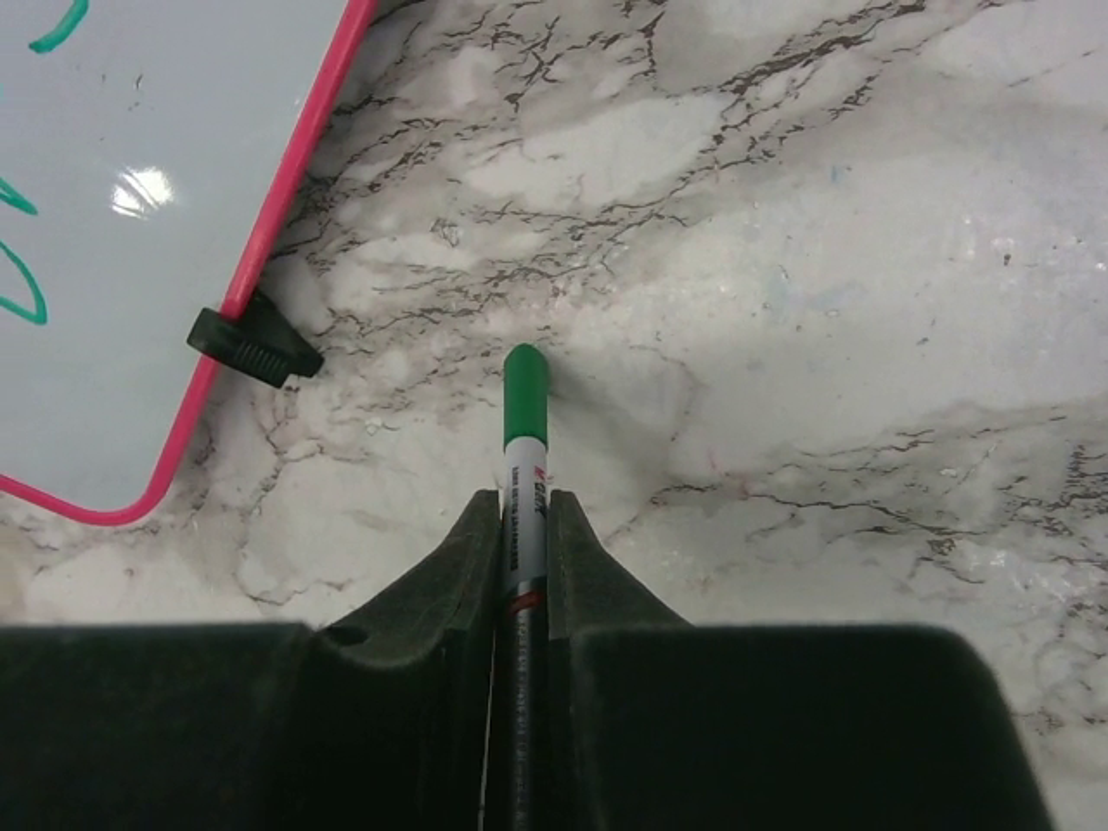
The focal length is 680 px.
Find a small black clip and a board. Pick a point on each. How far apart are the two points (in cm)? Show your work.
Small black clip: pixel (260, 345), depth ≈ 21.0 cm
Board: pixel (163, 122), depth ≈ 19.0 cm
Gap across the image ≈ 6.4 cm
Depth gap = 21.0 − 19.0 = 2.0 cm
Total distance = √(gap across the image² + depth gap²) = √(6.4² + 2.0²) = 6.7 cm
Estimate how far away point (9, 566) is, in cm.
33.2
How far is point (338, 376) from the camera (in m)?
0.23
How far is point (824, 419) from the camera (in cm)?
17.0
